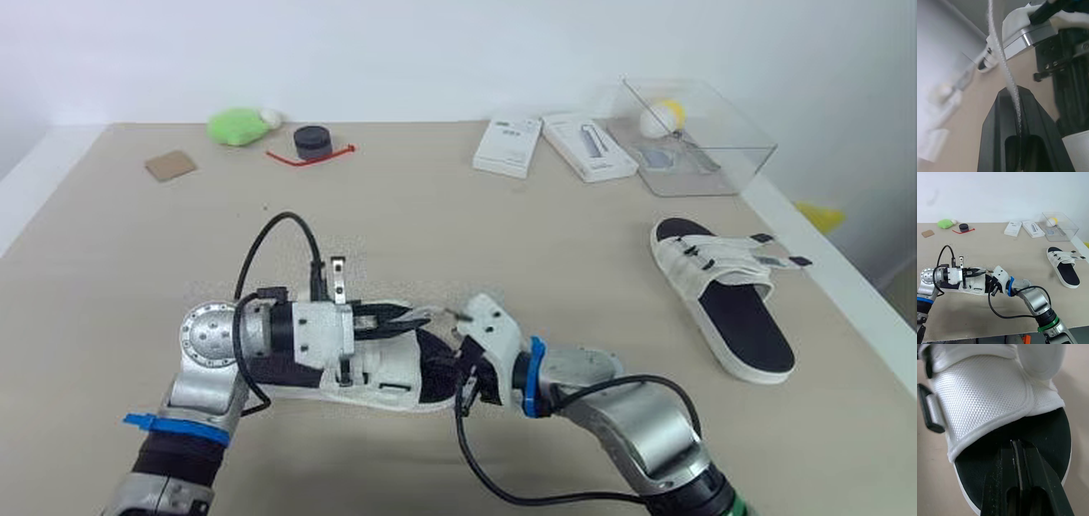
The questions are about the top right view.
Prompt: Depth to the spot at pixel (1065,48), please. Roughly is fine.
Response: The spot at pixel (1065,48) appears at a camera distance of 0.13m.

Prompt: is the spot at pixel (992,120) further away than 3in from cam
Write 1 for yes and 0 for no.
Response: 0

